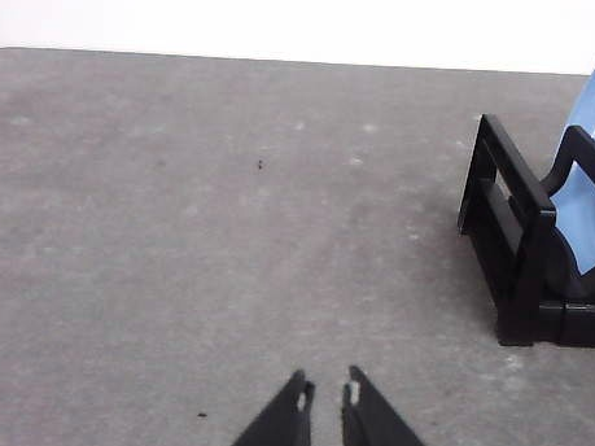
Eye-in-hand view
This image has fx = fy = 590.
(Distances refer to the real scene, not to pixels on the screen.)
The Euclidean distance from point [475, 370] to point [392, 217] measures 0.148m.
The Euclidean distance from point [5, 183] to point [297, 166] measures 0.211m.
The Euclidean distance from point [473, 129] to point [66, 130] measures 0.363m.
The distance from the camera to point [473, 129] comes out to 0.551m.
